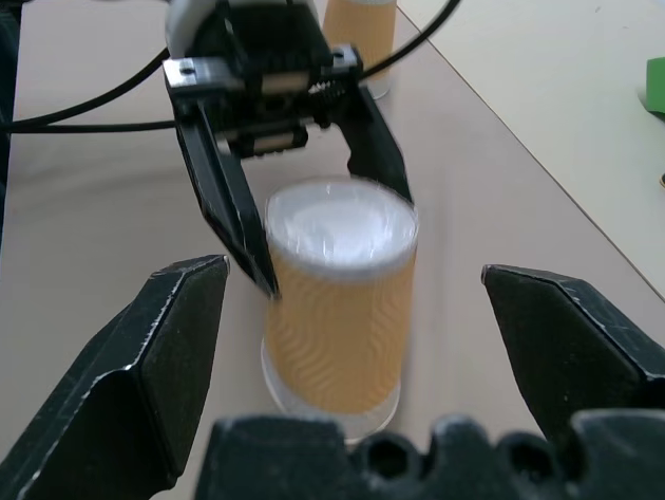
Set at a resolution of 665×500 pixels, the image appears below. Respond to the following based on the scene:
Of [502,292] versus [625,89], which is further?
[625,89]

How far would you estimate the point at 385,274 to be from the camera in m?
0.152

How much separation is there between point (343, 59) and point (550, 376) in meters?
0.149

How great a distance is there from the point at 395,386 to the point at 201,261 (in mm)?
134

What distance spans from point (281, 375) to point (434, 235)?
15.8cm

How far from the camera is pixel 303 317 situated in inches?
6.14

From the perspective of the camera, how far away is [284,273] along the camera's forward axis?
15.1cm

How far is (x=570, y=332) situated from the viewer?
7.1 cm

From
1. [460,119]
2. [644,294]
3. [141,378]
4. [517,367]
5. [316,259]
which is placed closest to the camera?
[141,378]

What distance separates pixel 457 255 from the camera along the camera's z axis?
281mm

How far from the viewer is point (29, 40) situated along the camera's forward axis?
36.3 centimetres

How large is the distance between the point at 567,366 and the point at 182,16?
0.573 ft

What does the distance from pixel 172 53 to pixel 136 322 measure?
0.498ft

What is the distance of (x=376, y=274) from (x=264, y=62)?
0.291 feet

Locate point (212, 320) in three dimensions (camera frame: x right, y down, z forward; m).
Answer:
(-0.026, 0.015, 0.090)

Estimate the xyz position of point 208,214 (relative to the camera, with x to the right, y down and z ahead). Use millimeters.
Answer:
(-44, -13, 146)

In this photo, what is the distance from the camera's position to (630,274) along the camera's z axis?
0.965ft

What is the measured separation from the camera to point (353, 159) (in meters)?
0.201

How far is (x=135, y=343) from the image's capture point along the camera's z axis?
0.061 m

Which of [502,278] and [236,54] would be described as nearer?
[502,278]

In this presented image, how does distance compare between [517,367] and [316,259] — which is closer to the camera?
[517,367]

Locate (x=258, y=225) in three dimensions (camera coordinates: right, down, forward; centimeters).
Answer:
(-2.7, -0.9, 14.9)

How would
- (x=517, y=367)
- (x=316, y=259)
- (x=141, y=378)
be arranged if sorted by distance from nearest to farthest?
(x=141, y=378), (x=517, y=367), (x=316, y=259)
